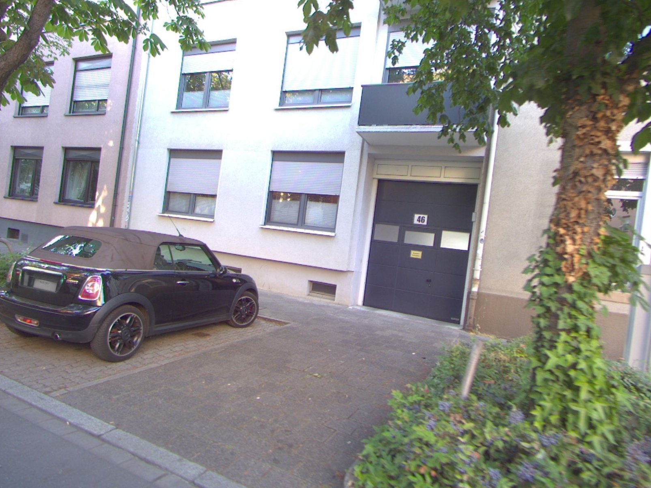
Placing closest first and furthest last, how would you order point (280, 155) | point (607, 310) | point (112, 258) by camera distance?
point (607, 310) → point (112, 258) → point (280, 155)

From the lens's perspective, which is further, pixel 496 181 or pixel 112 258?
pixel 496 181

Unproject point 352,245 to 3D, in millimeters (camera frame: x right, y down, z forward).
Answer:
(648, 48, 9430)

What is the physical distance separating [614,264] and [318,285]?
7848 millimetres

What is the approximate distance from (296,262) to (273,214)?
148 cm

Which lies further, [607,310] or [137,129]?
[137,129]

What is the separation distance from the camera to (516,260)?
786cm

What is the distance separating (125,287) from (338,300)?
5684 mm

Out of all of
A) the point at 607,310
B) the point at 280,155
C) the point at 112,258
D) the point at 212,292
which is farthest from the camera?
the point at 280,155

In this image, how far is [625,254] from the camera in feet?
8.14

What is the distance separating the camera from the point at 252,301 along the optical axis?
270 inches

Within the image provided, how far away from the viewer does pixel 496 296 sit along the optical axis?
793 centimetres

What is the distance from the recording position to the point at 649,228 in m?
6.98

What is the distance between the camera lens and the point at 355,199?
934cm

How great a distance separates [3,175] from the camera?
15874mm

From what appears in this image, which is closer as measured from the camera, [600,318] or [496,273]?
[600,318]

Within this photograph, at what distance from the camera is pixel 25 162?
1632 cm

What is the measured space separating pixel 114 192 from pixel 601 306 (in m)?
13.4

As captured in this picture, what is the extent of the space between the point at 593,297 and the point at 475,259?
601cm

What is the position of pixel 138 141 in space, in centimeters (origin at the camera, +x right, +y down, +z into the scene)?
(-575, -304, 1261)

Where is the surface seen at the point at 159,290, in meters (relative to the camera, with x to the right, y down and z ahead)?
(-2.02, 0.55, 4.92)

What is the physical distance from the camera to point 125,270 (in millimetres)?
4594

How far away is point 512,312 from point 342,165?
16.0ft
